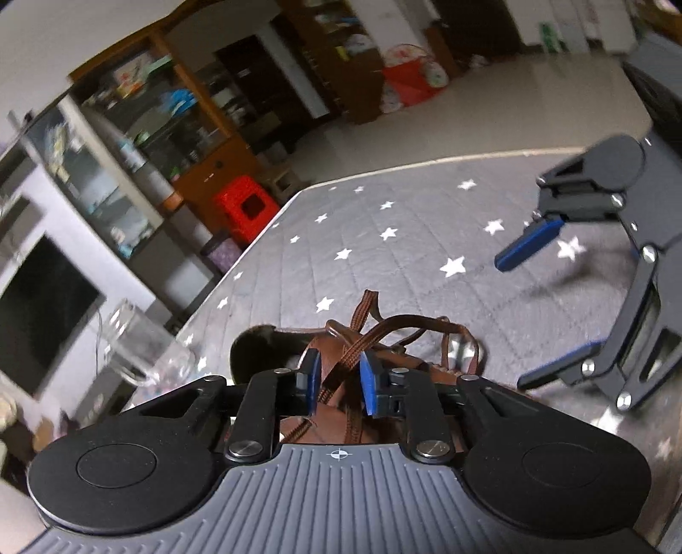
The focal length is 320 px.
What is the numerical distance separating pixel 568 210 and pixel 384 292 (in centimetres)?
20.8

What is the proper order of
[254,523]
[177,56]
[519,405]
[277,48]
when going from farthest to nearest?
[277,48]
[177,56]
[519,405]
[254,523]

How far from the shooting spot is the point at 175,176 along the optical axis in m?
2.134

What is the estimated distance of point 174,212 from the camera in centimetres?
189.5

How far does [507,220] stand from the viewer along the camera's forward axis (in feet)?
1.002

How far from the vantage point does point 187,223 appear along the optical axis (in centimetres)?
208.4

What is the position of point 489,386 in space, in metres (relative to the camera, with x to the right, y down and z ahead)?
(0.047, 0.033, 0.088)

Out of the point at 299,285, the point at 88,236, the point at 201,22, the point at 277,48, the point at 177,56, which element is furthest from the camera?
the point at 277,48

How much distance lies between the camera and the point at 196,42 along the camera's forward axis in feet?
9.717

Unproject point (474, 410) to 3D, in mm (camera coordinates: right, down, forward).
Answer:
(36, 35, 75)

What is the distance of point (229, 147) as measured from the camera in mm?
2314

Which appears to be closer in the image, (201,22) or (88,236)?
(88,236)

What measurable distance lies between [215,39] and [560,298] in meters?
4.918

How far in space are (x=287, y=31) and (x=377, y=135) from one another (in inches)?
97.31

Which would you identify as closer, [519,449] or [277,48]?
[519,449]

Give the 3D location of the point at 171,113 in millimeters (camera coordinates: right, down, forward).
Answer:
(-1357, -1349, 2069)

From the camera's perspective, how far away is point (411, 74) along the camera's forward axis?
9.681ft

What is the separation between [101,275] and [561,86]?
394.6 centimetres

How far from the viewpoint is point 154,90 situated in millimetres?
1933

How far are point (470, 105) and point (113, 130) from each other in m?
2.910

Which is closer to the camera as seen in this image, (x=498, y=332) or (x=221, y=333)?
(x=498, y=332)

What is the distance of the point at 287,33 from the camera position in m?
3.541

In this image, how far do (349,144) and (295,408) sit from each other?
134.58 inches
